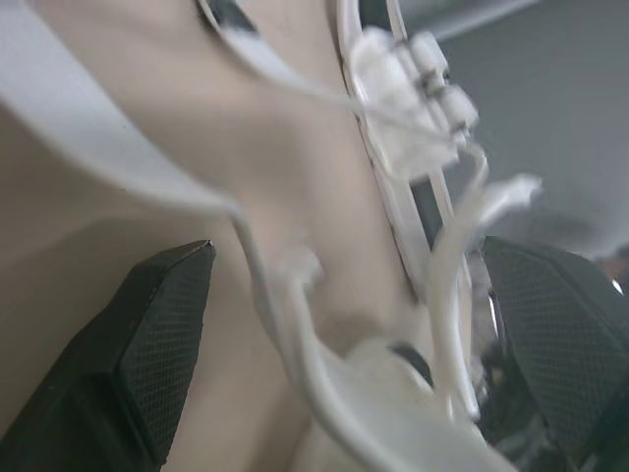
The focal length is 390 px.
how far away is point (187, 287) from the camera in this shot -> About 7.9 centimetres
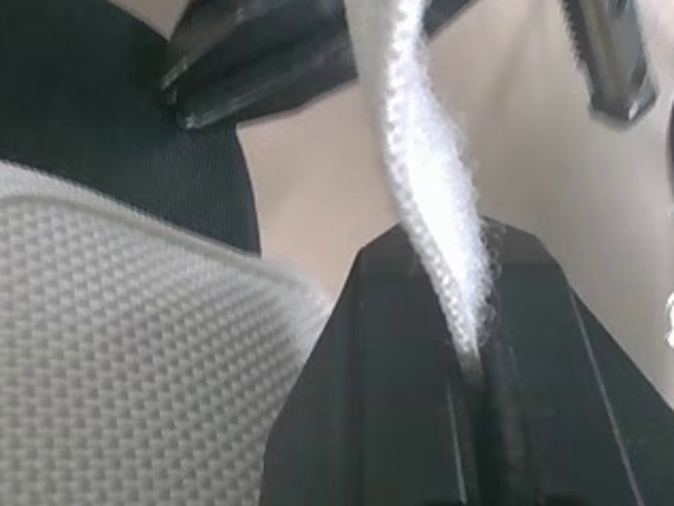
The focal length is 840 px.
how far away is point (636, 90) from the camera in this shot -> About 17.2 centimetres
